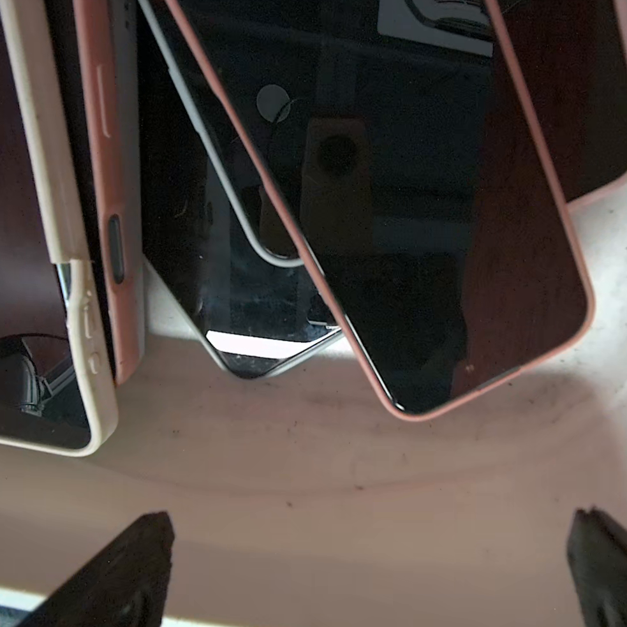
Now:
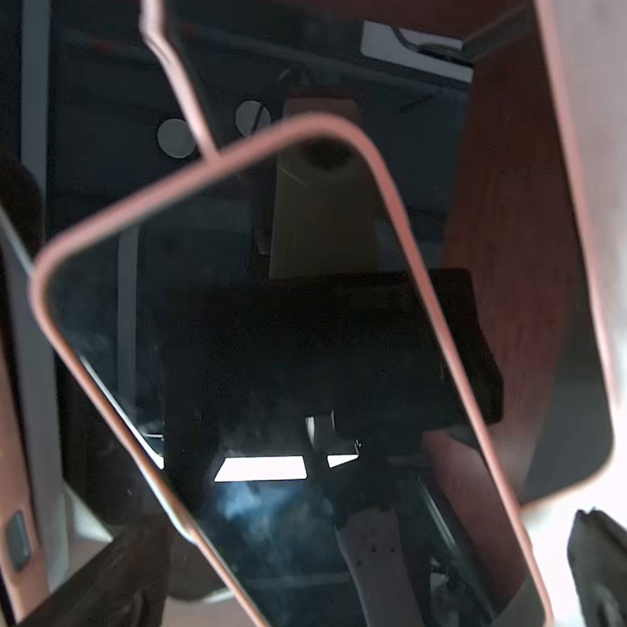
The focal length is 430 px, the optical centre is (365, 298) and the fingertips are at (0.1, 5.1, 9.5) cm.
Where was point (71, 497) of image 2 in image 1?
[148, 273]
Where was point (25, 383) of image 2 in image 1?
[119, 83]
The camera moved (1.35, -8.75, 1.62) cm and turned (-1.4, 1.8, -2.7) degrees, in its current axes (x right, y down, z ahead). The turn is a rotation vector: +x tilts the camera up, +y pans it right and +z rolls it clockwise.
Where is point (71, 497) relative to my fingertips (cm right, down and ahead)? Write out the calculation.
In image 1: (148, 273)
Lens distortion: small
Corrected for the turn = (148, 273) rotated by (1.4, -1.8, 2.7) degrees = (132, 251)
Parallax in y = 251 - 497 = -246 px
Pixels from centre = 251 - 298 = -47 px
Depth = (focal length · move down - pixels from centre · move ahead) / parallax = (430 · (-8.75) - (-47) · 1.62) / (-246) = (-3762.5 - (-76.14)) / (-246) = -3686.36 / (-246) = 15.0 cm
Right of the camera ≈ -10.3 cm
Down from the camera ≈ 6.5 cm
Offset = (right, down, depth) - fingertips = (-10.3, 6.5, 15.0) - (0.1, 5.1, 9.5) = (-10.4, 1.4, 5.5) cm
Between the fingers? no
